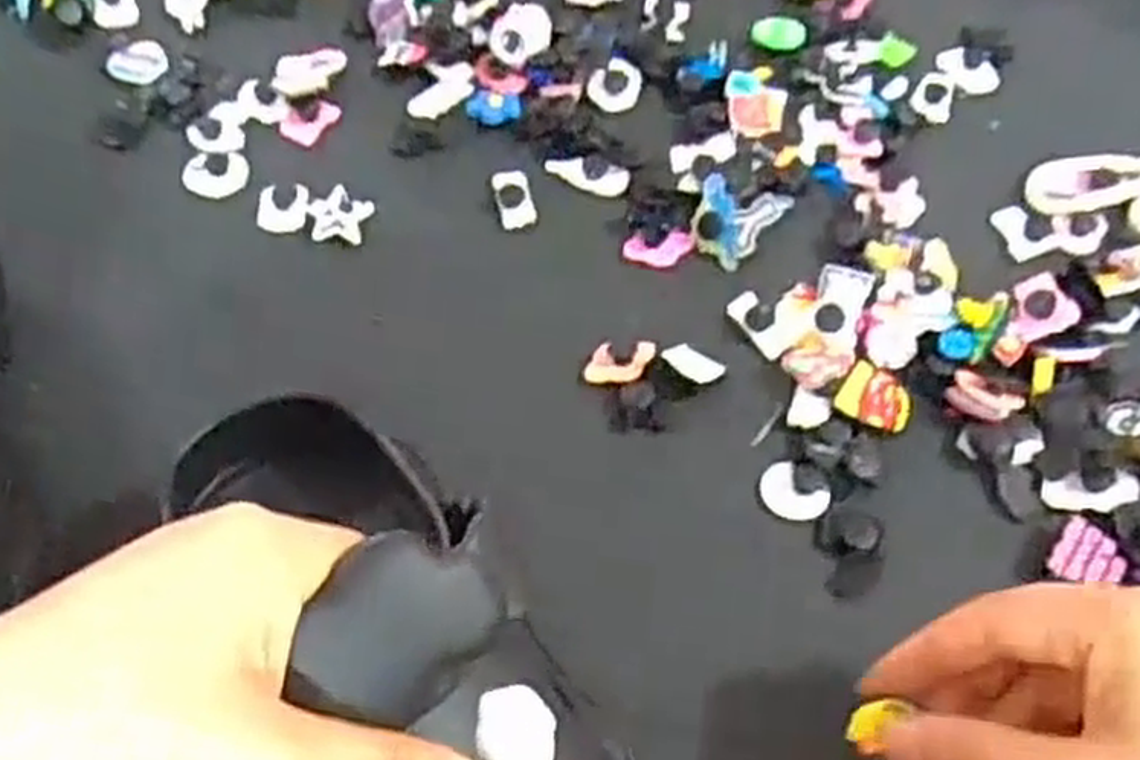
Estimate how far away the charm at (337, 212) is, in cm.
47.7
